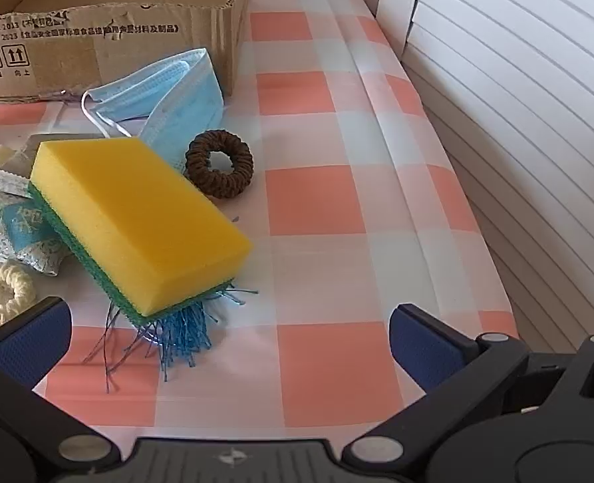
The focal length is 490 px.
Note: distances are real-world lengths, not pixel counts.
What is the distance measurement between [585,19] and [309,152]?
0.233 m

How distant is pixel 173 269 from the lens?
0.653 feet

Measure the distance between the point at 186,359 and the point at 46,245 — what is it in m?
0.098

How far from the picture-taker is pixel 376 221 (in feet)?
0.971

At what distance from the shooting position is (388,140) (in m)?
0.345

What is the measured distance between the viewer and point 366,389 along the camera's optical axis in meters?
0.226

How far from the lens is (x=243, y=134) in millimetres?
336

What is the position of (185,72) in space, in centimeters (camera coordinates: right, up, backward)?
(-6.9, 10.7, -29.7)

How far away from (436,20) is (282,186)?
25.8 centimetres

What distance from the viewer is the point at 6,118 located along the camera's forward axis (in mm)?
329

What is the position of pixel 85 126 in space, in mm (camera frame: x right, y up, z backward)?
(-152, 82, -330)

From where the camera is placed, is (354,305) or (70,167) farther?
(354,305)

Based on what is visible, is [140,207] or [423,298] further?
[423,298]

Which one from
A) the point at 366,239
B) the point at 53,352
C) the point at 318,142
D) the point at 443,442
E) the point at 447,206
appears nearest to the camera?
the point at 443,442

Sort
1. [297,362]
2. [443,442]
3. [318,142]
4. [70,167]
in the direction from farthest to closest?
[318,142], [297,362], [70,167], [443,442]

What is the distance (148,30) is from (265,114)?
4.06 inches

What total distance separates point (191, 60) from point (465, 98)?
0.266 metres

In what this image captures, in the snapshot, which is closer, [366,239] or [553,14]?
[366,239]

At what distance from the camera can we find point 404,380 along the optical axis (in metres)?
0.231

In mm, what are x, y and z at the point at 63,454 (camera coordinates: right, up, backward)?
(-29, -28, -55)

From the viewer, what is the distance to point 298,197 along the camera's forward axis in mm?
302

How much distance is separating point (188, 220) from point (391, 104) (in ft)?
0.695

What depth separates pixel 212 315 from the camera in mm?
246
